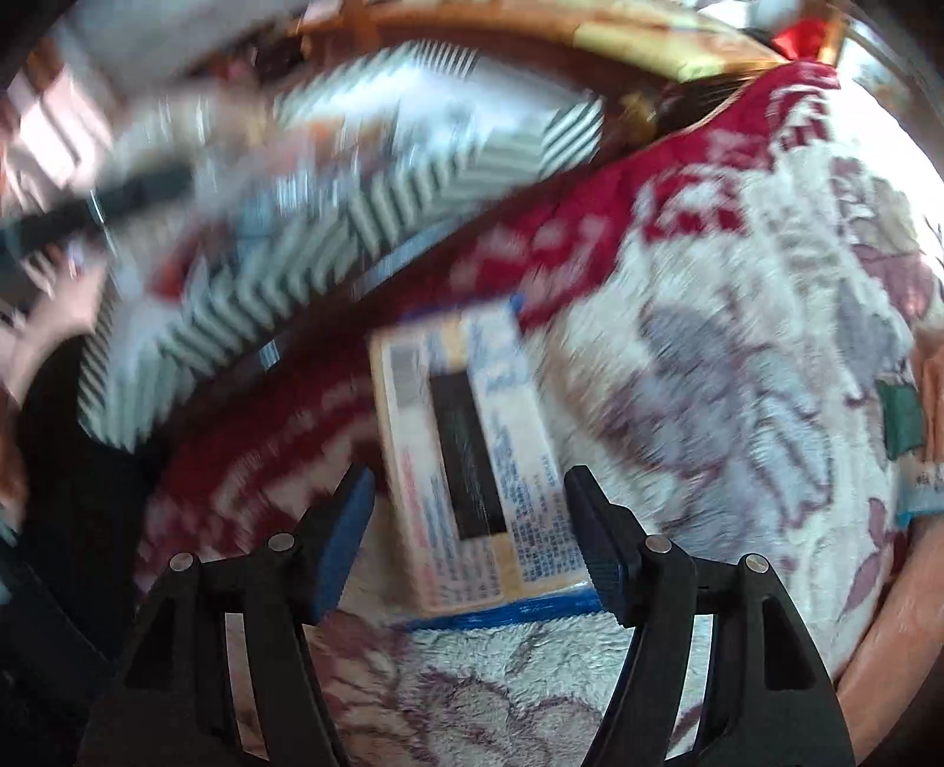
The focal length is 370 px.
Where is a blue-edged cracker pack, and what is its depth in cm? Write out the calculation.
Position in the image: (472, 455)
Endpoints: (390, 491), (552, 453)
Size in pixels = √((552 − 390)² + (491 − 453)²) = 166 px
Physical size ≈ 5.3 cm
Distance from the camera = focal length × physical size ÷ size in pixels = 370 × 5.3 ÷ 166 = 11.8 cm
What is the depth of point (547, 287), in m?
0.152
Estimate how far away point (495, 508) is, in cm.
10.6
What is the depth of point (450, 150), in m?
0.129
